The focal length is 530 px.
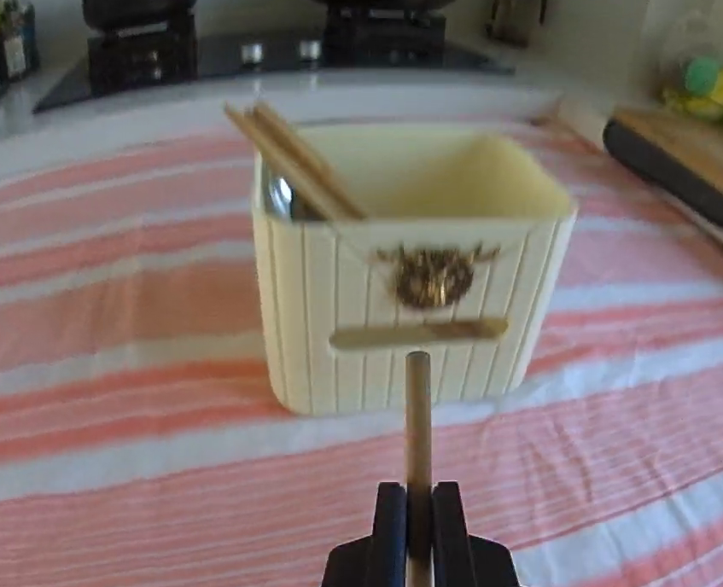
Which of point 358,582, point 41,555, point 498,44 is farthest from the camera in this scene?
point 498,44

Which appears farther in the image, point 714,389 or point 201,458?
point 714,389

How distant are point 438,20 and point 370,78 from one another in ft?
0.939

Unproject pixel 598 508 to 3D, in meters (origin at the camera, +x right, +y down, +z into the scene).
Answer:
(0.127, 0.114, 0.246)

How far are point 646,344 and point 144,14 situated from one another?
2.754ft

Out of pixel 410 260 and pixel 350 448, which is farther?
pixel 350 448

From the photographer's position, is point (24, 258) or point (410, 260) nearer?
point (410, 260)

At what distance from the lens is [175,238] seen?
437mm

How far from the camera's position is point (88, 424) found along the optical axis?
0.277 meters

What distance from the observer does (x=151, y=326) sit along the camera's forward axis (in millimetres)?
346

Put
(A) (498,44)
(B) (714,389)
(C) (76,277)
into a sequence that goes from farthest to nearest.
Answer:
(A) (498,44) → (C) (76,277) → (B) (714,389)

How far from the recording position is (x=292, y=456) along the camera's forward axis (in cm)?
27.0

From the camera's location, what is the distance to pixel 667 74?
801 millimetres

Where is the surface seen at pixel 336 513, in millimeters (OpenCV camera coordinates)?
(-14, 108, 244)

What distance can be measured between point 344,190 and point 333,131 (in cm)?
4.4

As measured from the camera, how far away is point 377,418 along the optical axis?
293mm

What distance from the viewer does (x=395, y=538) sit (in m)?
0.087

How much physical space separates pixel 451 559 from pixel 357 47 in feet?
2.921

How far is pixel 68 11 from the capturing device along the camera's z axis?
89.5cm

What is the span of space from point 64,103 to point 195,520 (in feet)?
2.119

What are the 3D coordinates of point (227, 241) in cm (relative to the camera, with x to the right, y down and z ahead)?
(-11.3, -4.6, 43.6)

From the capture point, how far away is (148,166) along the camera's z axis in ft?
1.846

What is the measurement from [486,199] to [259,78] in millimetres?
478
